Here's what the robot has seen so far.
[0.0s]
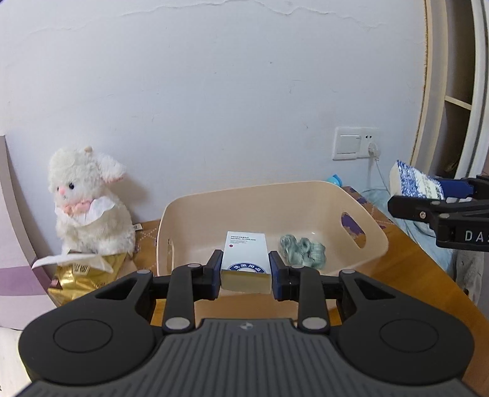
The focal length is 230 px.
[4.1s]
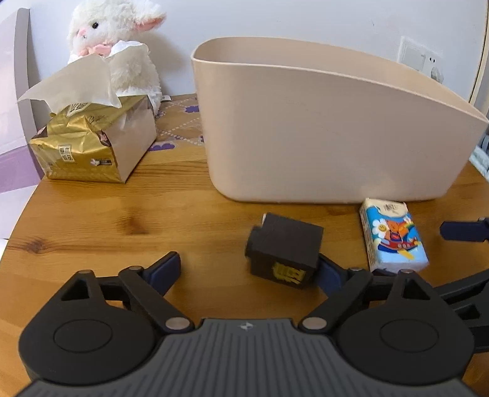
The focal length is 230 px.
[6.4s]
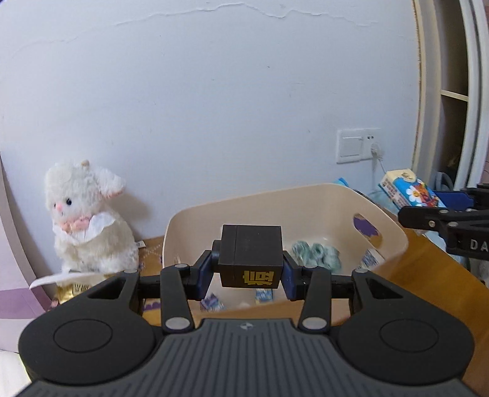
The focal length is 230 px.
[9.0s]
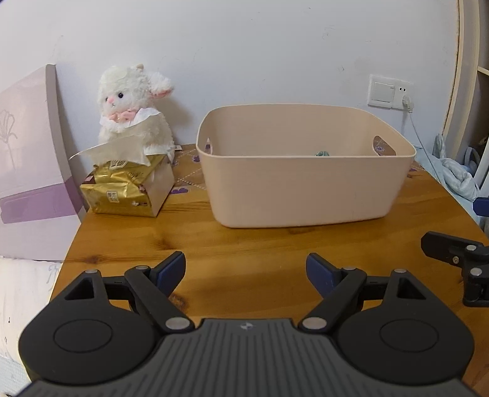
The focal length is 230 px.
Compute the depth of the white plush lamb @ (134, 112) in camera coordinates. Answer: approximately 0.379 m
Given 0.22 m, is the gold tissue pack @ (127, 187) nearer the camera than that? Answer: no
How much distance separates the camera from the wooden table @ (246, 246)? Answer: approximately 0.295 m
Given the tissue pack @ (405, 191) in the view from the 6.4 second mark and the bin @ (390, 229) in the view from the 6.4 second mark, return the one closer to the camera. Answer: the tissue pack
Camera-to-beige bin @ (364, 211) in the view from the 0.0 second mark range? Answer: approximately 0.322 m
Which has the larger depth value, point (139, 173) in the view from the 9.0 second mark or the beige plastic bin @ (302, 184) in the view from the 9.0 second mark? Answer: point (139, 173) in the view from the 9.0 second mark
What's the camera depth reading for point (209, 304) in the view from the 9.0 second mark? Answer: approximately 0.230 m
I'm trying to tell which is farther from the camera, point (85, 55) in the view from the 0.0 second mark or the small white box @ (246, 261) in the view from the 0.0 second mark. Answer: point (85, 55) in the view from the 0.0 second mark
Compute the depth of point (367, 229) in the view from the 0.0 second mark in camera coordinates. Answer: approximately 0.315 m
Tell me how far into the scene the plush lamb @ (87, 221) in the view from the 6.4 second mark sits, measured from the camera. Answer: approximately 0.311 m
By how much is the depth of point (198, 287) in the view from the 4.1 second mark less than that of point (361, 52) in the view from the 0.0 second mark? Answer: 0.298 m
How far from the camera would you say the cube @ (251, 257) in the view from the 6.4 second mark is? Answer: approximately 0.130 m
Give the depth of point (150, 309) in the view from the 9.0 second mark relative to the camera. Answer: approximately 0.066 m
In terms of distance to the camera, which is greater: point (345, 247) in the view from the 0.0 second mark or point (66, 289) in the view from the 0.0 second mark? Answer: point (345, 247) in the view from the 0.0 second mark
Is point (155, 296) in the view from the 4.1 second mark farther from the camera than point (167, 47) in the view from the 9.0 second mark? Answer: no
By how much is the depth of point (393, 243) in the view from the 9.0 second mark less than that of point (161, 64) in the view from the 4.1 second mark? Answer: 0.079 m
